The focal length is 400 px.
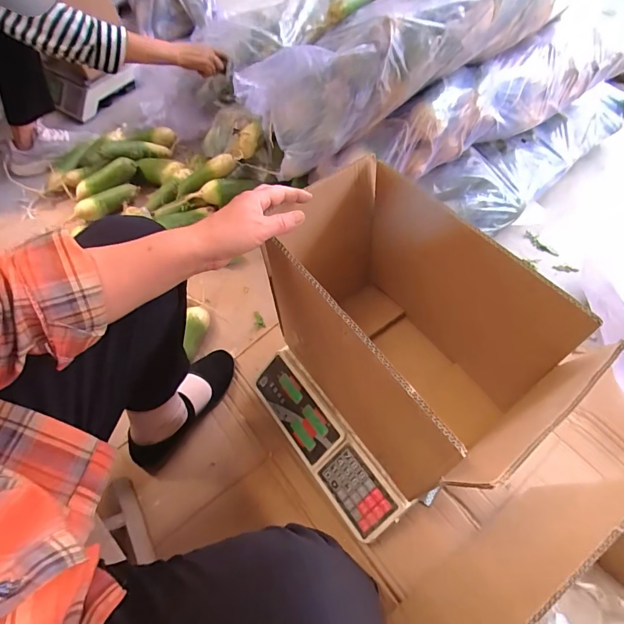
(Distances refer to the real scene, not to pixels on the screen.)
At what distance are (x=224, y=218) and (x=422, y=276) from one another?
35.4 centimetres

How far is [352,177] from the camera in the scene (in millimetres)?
527

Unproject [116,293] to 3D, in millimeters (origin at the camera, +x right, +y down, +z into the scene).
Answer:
(-186, -19, 382)

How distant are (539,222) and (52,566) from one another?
1.106m

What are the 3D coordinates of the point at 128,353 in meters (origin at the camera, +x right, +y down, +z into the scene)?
(-0.251, 0.055, 0.554)

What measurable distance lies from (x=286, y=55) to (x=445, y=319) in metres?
0.604

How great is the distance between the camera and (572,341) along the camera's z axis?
0.428 metres

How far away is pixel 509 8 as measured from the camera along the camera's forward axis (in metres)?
0.781

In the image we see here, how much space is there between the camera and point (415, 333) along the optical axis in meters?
0.694

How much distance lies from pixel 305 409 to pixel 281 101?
0.628 m

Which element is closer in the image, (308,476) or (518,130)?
(308,476)

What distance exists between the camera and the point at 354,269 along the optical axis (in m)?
0.673

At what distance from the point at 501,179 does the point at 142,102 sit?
3.801 feet

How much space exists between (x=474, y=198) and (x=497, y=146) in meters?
0.193

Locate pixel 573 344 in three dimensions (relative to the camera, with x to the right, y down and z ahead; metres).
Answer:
(0.282, 0.034, 0.432)

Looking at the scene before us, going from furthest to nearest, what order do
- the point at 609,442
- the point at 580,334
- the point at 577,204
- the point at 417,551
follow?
1. the point at 577,204
2. the point at 609,442
3. the point at 417,551
4. the point at 580,334

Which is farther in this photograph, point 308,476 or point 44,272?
point 308,476

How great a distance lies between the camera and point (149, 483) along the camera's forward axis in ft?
2.306

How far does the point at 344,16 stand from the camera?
3.094 feet

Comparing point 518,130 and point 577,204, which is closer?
point 518,130

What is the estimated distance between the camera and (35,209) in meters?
1.140

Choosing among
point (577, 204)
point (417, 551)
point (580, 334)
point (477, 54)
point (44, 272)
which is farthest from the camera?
point (577, 204)

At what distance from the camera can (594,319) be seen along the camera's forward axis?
0.387 metres
